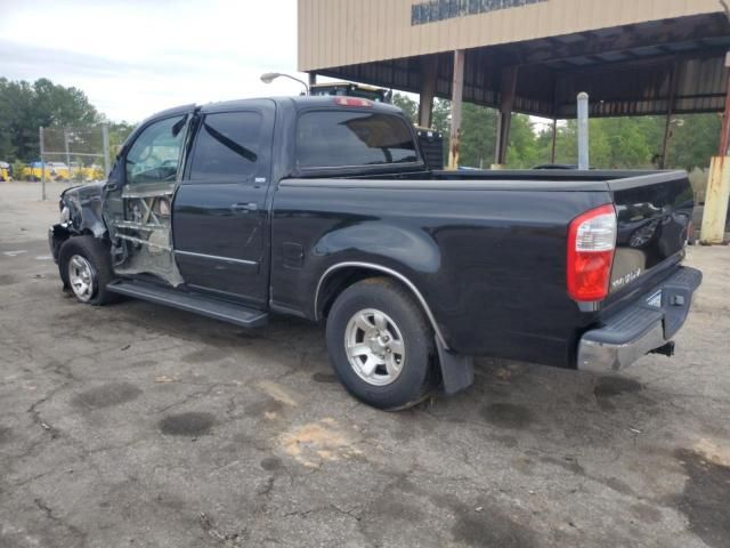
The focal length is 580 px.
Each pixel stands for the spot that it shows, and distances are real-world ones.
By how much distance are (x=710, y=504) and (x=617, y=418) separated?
93 centimetres

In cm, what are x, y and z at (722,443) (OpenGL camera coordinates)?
(202, -96, -325)

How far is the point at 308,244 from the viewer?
12.2 feet

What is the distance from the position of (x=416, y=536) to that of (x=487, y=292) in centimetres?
121

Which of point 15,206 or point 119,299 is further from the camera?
point 15,206

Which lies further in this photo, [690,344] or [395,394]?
[690,344]

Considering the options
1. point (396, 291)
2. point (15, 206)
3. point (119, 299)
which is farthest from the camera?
point (15, 206)

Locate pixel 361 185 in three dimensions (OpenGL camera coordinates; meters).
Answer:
(-0.02, 0.53, -3.48)

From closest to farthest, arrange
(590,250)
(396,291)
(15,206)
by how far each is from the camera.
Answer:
(590,250), (396,291), (15,206)

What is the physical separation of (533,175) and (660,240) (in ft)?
4.35

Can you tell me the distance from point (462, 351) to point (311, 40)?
17.0 m

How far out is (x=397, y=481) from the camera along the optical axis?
9.26ft

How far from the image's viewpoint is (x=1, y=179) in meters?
48.7

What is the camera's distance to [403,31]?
633 inches

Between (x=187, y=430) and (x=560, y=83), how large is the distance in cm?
2936

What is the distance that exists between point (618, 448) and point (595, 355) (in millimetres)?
835

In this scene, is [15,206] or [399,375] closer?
[399,375]

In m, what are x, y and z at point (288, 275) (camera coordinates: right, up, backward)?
(-0.52, -0.01, -3.88)

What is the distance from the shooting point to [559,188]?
2701 millimetres

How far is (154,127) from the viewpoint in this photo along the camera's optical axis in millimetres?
5031

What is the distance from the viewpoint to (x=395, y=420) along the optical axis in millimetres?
3459

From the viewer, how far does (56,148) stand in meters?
19.3

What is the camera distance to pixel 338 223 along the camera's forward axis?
3.53 metres
